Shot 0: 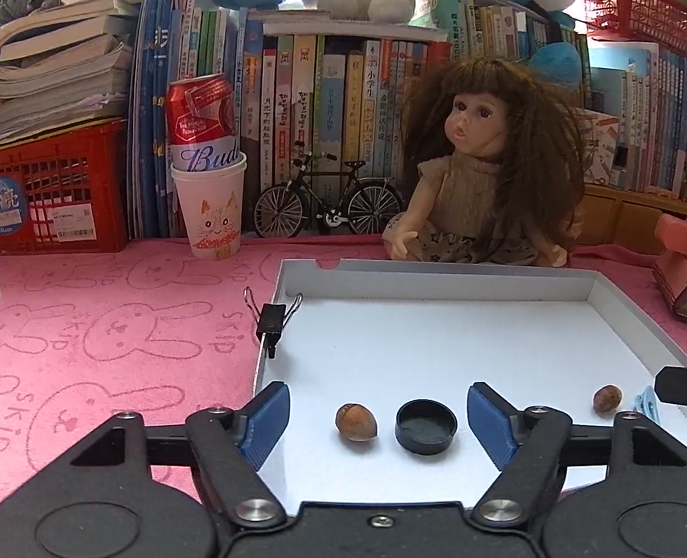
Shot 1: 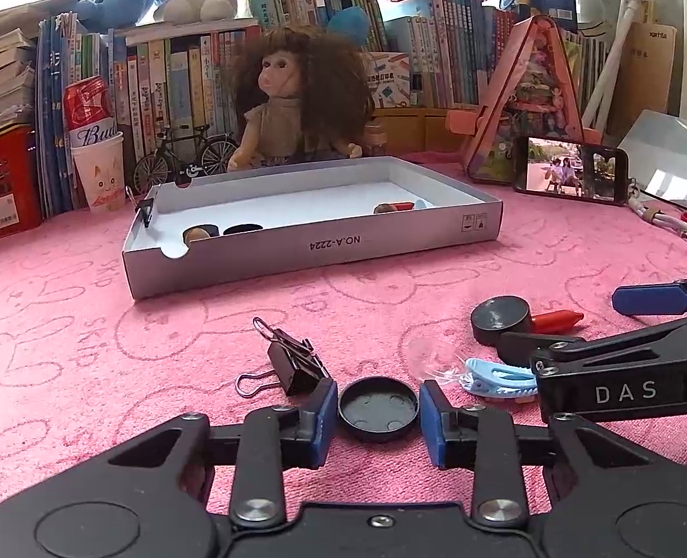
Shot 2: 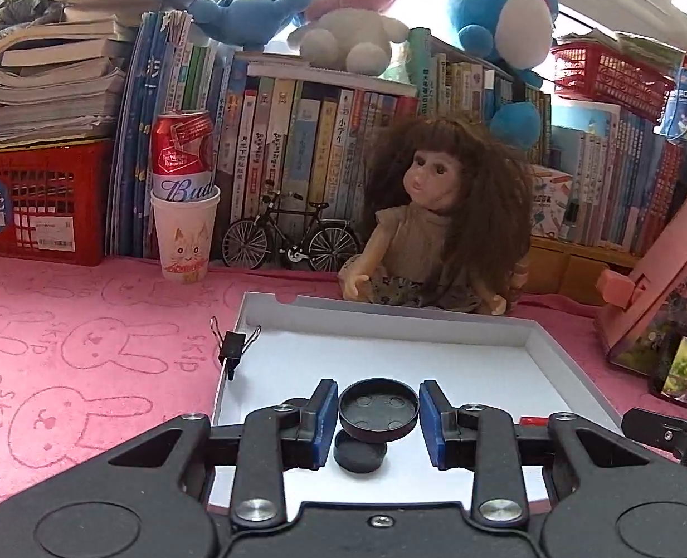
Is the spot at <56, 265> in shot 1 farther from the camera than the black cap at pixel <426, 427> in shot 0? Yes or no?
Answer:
yes
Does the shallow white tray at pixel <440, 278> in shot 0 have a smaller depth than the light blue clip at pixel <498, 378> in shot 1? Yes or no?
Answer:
no
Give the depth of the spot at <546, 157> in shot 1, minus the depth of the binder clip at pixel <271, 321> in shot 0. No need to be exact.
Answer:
23 cm
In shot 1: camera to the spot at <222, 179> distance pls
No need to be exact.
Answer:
47 cm
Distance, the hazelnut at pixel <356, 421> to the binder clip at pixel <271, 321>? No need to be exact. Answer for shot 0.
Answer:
8 cm
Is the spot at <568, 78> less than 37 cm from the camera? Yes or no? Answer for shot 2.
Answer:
no
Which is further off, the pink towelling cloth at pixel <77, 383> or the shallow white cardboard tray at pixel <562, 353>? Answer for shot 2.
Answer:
the shallow white cardboard tray
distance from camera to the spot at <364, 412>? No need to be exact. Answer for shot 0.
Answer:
21 cm
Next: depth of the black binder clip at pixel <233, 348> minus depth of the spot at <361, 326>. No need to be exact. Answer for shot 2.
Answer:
-11 cm
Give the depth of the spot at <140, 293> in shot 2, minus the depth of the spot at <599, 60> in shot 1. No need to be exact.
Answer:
-27 cm
